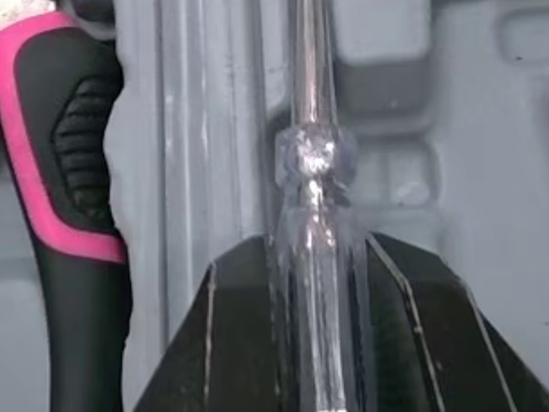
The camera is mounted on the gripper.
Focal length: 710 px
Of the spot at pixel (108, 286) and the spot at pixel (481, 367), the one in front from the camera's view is the spot at pixel (481, 367).
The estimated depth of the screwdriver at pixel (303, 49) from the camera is 113 millimeters.
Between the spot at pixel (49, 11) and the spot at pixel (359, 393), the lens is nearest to the spot at pixel (359, 393).
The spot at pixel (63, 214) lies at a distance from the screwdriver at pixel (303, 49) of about 46 millimeters.
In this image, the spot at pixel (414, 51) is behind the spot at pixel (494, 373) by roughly 45 millimeters.
